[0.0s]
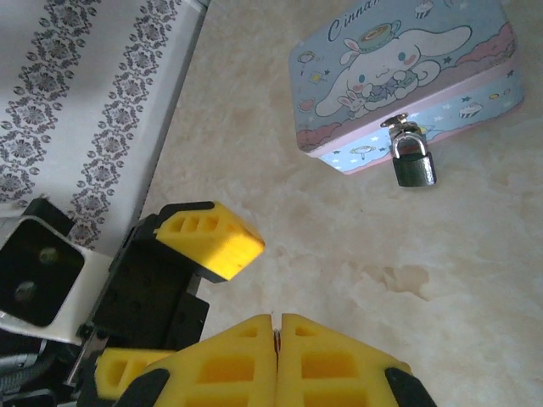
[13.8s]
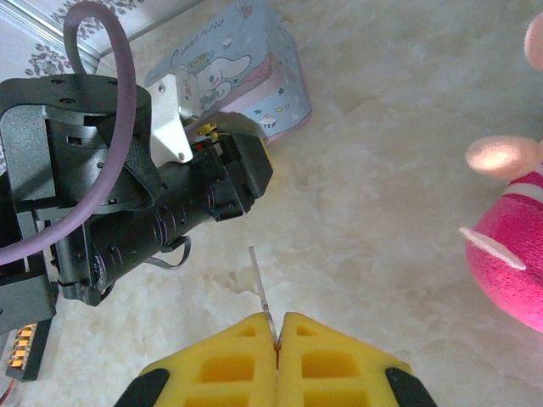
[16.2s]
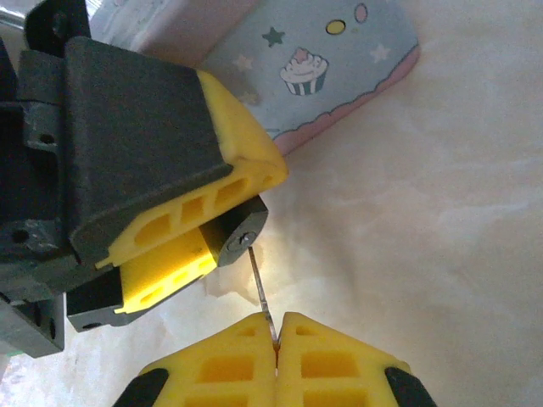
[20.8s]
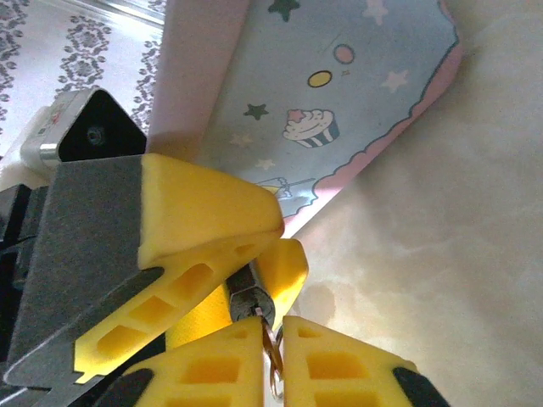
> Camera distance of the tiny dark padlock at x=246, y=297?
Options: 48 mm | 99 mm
99 mm
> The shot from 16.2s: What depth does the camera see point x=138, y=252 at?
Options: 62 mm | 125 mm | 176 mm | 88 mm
88 mm
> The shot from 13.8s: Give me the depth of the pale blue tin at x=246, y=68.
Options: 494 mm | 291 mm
291 mm
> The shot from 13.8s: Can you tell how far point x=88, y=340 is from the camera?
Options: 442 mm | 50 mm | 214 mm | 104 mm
442 mm
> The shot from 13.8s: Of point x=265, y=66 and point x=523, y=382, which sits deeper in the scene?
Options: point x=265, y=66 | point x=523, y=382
point x=265, y=66
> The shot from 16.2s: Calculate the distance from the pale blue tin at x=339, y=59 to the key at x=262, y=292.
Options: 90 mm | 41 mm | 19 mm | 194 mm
90 mm
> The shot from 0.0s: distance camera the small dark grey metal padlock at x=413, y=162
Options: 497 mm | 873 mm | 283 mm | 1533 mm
283 mm
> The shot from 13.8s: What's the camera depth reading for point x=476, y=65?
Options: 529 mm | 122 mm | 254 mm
254 mm
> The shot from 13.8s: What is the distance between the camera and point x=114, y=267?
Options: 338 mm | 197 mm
197 mm
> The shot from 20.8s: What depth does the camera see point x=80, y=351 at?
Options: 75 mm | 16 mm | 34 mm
75 mm
